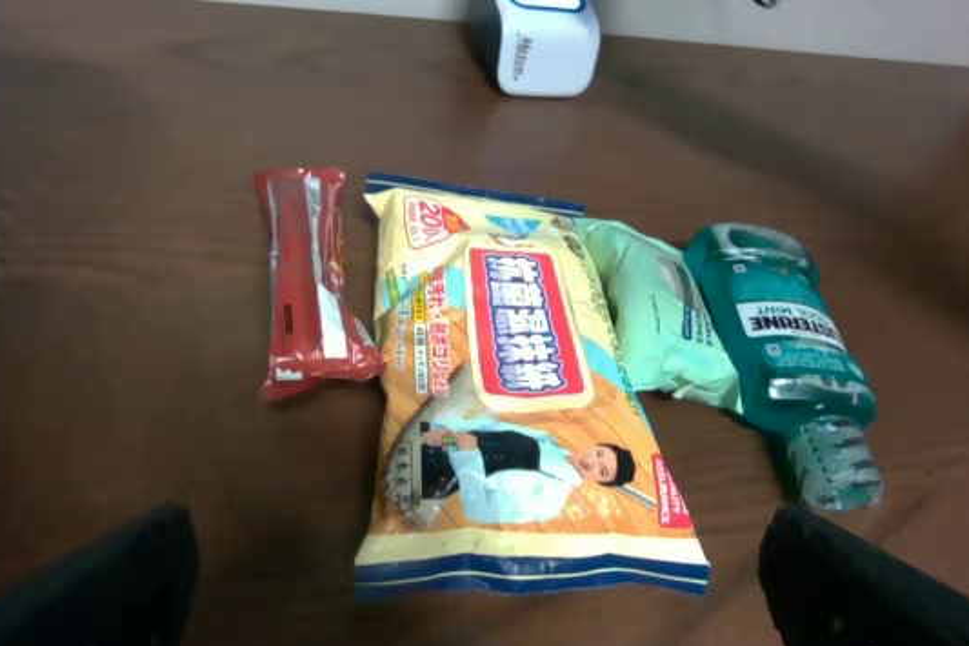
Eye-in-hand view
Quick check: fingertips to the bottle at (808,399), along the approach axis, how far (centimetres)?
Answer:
16.3 centimeters.
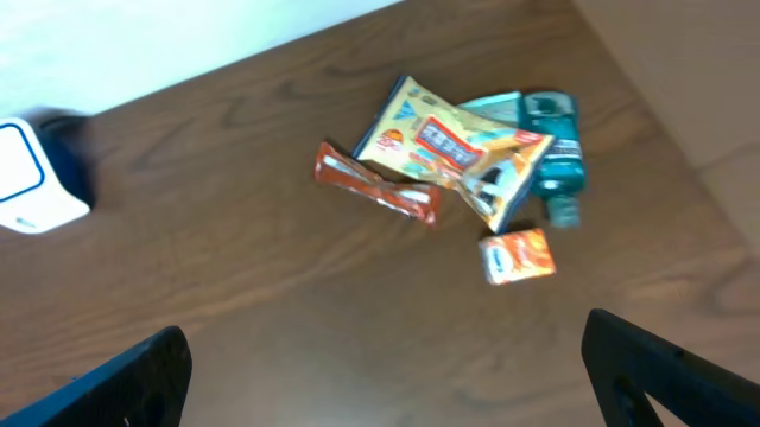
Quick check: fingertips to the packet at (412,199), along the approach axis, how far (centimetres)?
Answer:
35.0 centimeters.
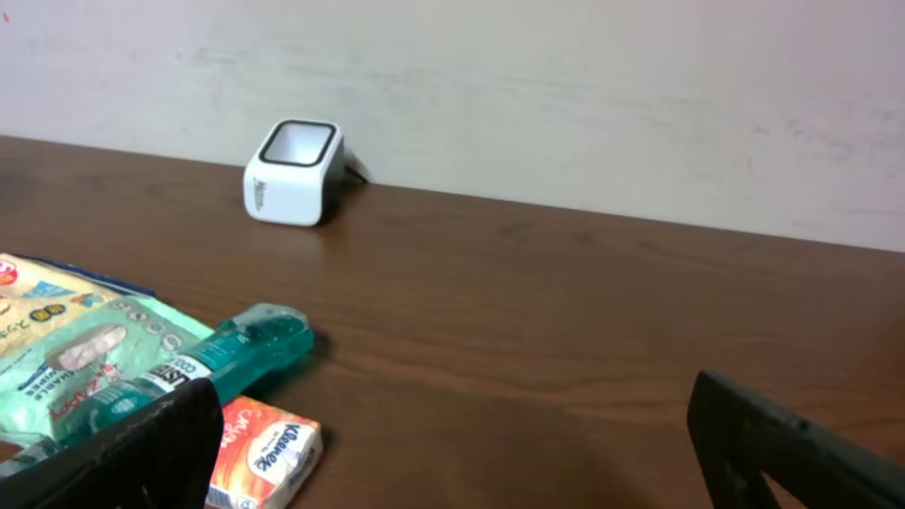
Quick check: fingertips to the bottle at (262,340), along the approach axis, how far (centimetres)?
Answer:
16.9 centimeters.
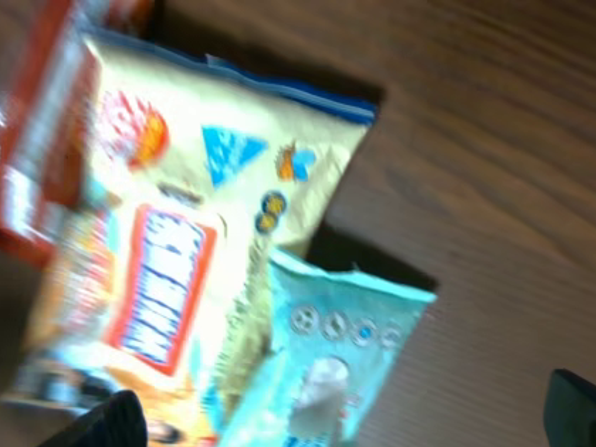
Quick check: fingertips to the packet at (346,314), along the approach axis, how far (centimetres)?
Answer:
11.7 centimeters.
